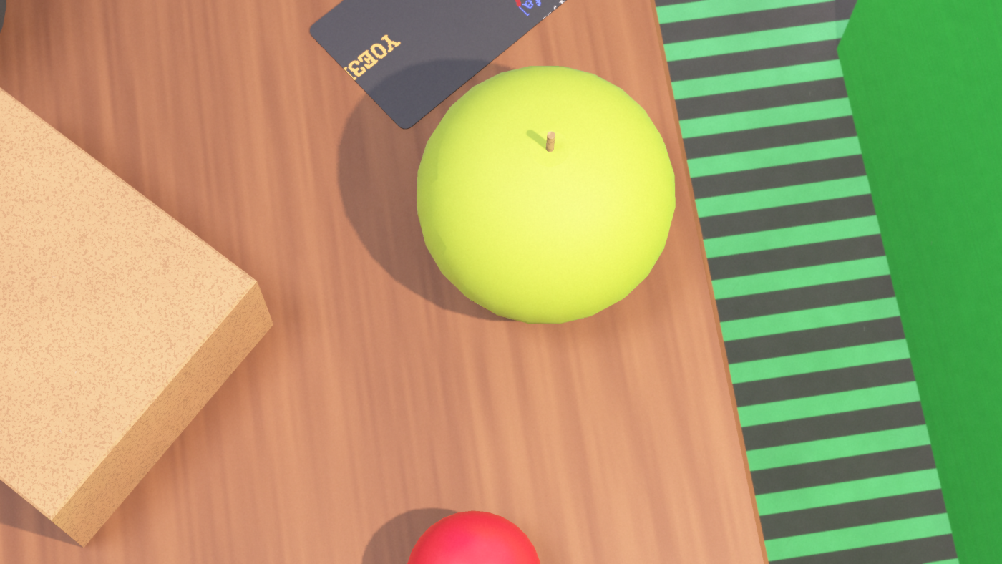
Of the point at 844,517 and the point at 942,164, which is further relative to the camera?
the point at 844,517

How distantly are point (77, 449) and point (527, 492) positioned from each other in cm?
14.7

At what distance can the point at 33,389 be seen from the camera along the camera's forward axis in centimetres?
54.0

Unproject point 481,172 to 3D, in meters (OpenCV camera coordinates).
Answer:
(-0.006, -0.034, 0.537)

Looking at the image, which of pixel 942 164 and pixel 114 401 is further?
pixel 942 164

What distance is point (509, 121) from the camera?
1.772ft

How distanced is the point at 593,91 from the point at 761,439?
84.2 cm

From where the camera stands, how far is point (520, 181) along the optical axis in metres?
0.533

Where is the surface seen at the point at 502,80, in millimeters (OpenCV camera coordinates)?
(1, -64, 556)

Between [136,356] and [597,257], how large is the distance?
0.146m

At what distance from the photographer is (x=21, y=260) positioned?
554 millimetres

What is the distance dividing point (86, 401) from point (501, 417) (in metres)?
0.137

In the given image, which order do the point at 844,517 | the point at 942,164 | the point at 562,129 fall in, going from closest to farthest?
the point at 562,129 → the point at 942,164 → the point at 844,517

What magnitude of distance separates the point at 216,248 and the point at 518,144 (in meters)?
0.129

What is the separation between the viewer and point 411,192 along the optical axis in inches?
24.15

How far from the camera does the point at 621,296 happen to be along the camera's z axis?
0.563 metres

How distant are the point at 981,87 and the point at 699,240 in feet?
1.914

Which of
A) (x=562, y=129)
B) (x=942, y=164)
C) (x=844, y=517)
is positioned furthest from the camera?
(x=844, y=517)

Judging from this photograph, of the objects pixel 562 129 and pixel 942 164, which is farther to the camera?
pixel 942 164

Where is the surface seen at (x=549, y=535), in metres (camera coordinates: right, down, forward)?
(0.016, 0.083, 0.575)

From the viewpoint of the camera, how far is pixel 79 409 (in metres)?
0.538

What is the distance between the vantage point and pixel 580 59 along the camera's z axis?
0.631 meters

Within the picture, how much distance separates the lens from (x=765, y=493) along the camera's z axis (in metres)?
1.340
